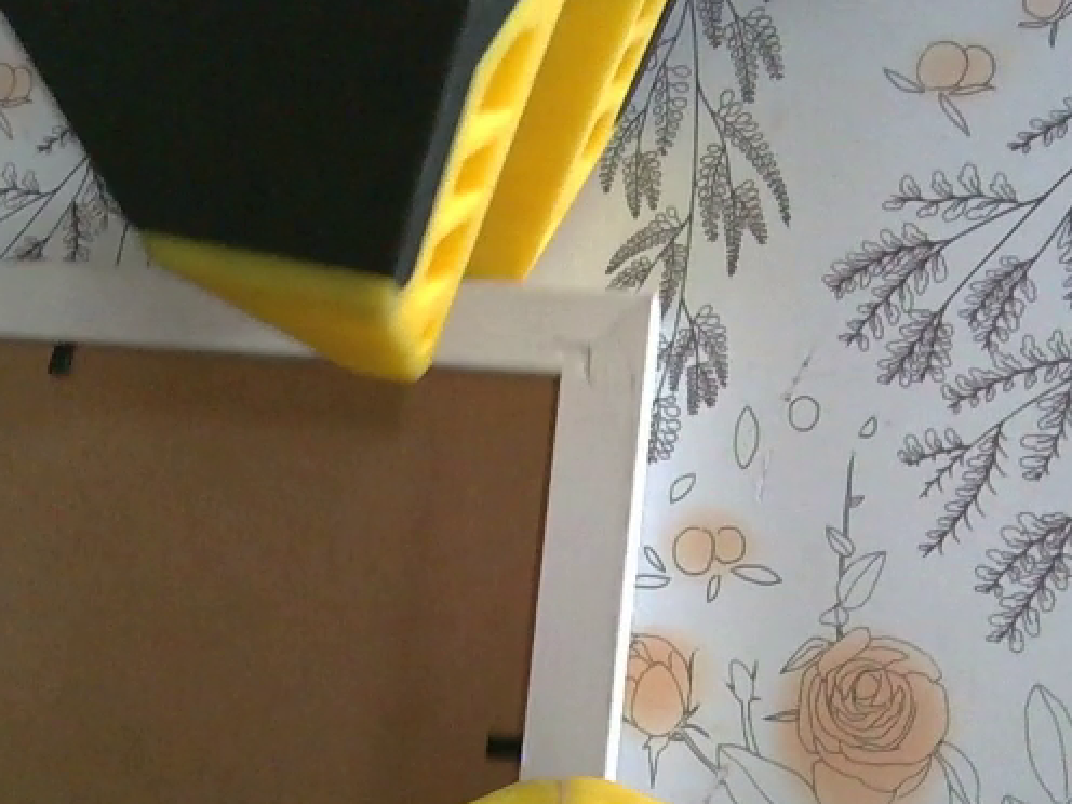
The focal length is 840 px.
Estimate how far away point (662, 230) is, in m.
0.162
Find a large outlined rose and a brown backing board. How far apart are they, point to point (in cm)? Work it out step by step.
Large outlined rose: pixel (874, 705), depth ≈ 15.1 cm
Brown backing board: pixel (186, 614), depth ≈ 16.9 cm
Gap in the image plane ≈ 13.2 cm
Depth gap = 16.9 - 15.1 = 1.8 cm
Distance = sqrt(gap in the image plane^2 + depth gap^2) = sqrt(13.2^2 + 1.8^2) = 13.3 cm
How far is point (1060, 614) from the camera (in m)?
0.146
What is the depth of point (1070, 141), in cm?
15.1
